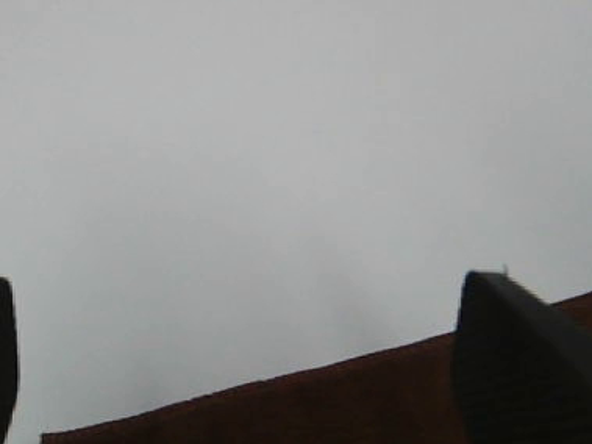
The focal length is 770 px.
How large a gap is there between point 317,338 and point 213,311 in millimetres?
39

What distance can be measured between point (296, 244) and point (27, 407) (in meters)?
0.114

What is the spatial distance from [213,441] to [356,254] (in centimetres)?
9.1

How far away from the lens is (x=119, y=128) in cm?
34.7

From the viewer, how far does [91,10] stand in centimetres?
40.5

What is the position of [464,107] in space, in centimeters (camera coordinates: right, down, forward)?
(7.9, -5.4, 36.5)

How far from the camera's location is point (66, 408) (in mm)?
264

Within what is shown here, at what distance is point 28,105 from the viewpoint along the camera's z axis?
35.4 centimetres

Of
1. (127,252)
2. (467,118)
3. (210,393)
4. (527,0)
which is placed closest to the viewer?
(210,393)

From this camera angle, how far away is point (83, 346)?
278 mm

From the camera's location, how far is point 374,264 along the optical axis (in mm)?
306

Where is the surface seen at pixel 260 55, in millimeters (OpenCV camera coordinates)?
(-18, -84, 384)

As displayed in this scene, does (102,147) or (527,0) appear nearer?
(102,147)

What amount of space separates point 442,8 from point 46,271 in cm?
25.1

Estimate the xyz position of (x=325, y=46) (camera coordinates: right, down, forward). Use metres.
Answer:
(0.016, -0.090, 0.390)

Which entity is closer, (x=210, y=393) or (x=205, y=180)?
(x=210, y=393)

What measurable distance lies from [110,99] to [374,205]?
13.6cm

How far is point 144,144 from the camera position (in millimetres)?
341

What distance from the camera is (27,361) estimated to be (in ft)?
0.897

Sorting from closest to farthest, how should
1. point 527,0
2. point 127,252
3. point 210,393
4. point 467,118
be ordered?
point 210,393, point 127,252, point 467,118, point 527,0

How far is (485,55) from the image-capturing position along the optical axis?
0.390 m

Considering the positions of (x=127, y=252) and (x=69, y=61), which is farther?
(x=69, y=61)

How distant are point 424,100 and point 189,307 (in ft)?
0.504
